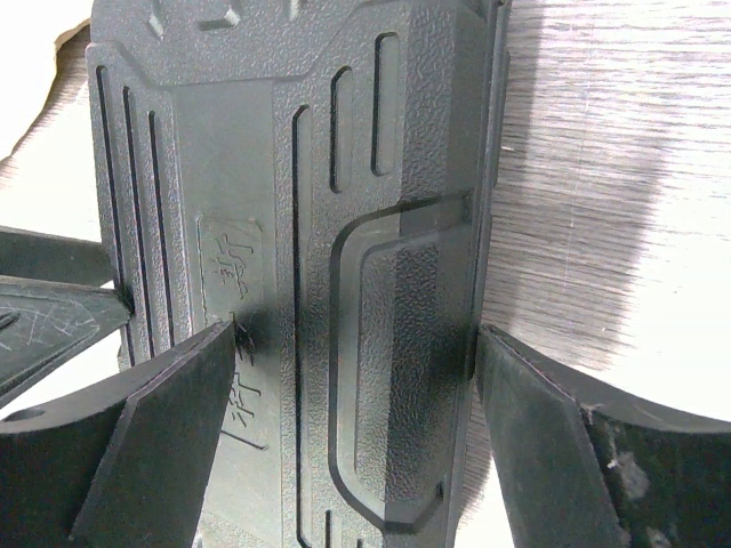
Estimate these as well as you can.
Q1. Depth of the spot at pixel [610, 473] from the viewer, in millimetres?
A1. 68 millimetres

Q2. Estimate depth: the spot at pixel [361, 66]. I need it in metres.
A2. 0.103 metres

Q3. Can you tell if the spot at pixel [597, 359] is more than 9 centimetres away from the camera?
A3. yes

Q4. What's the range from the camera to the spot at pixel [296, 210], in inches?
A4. 4.8 inches

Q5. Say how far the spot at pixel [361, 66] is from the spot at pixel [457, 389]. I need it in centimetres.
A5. 9.2 centimetres

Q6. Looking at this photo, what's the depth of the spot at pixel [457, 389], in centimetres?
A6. 13.3 centimetres

